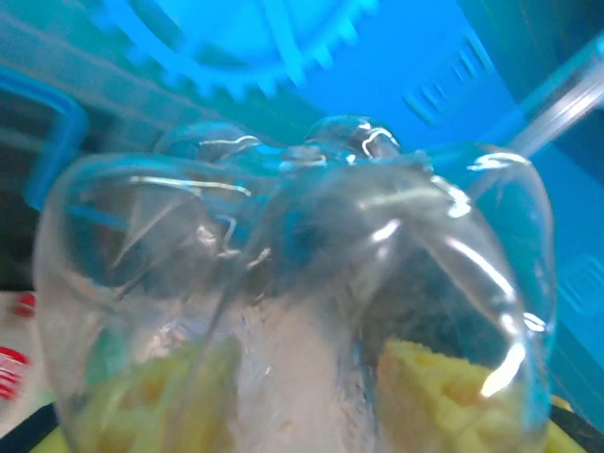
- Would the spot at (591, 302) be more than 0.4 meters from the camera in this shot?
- Yes
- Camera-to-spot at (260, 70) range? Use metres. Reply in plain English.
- That's 0.387 meters.
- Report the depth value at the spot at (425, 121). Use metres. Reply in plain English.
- 0.557 meters or so.
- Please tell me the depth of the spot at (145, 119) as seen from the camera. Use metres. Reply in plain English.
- 0.374 meters, roughly.
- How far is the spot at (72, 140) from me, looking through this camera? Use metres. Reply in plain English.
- Roughly 0.359 meters from the viewpoint.
